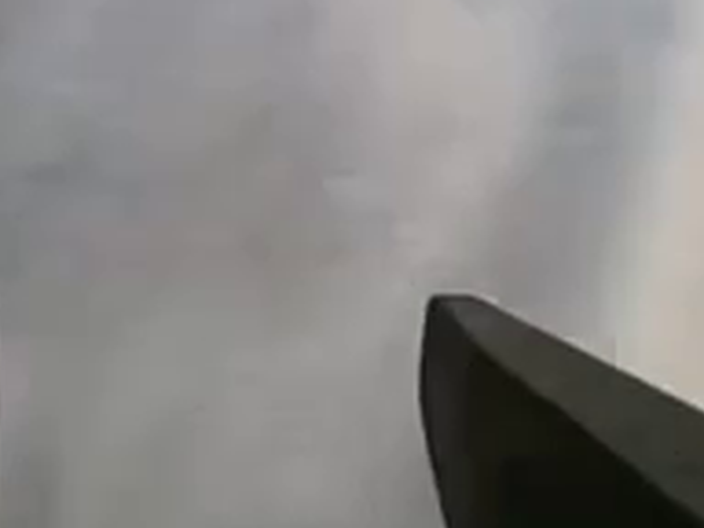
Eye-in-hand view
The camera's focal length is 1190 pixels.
1. The spot at (595, 482) vs the spot at (460, 53): is the first one nearer the camera?
1) Yes
2) No
1) Yes
2. Please give distance of the spot at (291, 89) from the spot at (159, 416).
1) 4.9 centimeters
2) 2.7 centimeters
1) 4.9 centimeters
3. Estimate depth: the spot at (71, 357).
1) 15.5 centimeters
2) 9.5 centimeters
1) 15.5 centimeters
4. From where this photo was taken, how far away is the spot at (265, 137)?
1) 10.6 centimeters
2) 4.3 centimeters
3) 16.5 centimeters
4) 6.8 centimeters
3) 16.5 centimeters
